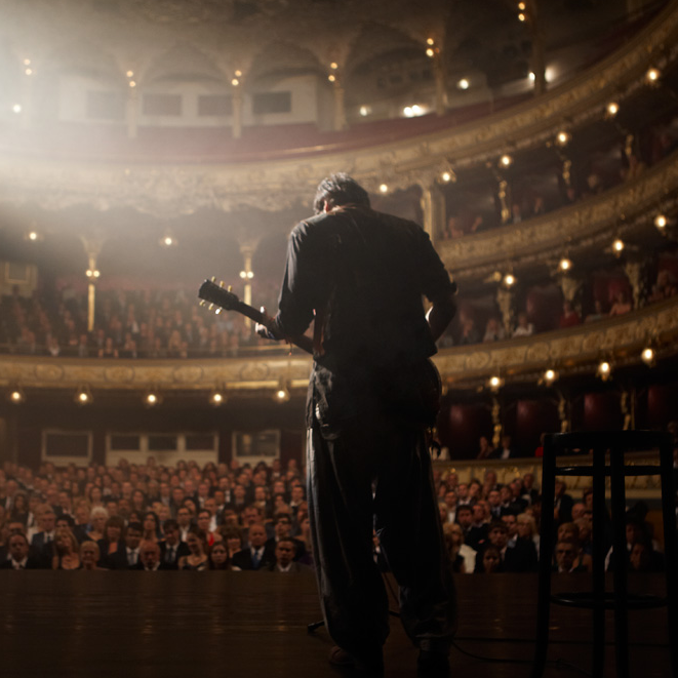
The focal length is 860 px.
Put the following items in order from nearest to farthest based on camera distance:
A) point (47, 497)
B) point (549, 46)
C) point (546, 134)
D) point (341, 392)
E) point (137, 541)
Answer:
point (341, 392) → point (137, 541) → point (47, 497) → point (546, 134) → point (549, 46)

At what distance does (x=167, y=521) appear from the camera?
793 centimetres

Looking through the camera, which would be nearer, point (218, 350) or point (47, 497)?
point (47, 497)

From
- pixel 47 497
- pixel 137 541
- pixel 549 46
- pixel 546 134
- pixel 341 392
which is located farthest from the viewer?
pixel 549 46

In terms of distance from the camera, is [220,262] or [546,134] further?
[220,262]

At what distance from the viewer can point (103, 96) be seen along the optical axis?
24109mm

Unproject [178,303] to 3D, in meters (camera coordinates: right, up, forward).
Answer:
(-3.98, 0.89, 21.51)

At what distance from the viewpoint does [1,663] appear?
8.09 feet

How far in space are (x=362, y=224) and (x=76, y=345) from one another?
59.1ft

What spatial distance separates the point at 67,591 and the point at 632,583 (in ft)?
10.8

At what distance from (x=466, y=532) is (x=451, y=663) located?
5680mm

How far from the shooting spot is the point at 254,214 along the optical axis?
21.5 meters

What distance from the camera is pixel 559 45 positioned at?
20.6 m

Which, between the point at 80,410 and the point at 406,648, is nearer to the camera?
the point at 406,648

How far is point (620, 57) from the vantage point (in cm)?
1545

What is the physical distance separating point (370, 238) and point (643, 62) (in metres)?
13.6

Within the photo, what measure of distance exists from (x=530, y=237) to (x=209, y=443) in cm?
951

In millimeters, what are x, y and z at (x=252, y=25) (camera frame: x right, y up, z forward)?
(-2254, 8205, 22760)

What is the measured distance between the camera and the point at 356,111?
23767 millimetres

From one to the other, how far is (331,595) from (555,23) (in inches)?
808

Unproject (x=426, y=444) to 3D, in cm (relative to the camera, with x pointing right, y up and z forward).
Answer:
(28, -34, 276)

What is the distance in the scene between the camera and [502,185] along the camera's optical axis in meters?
19.0

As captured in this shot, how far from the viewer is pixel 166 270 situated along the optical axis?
77.5 feet
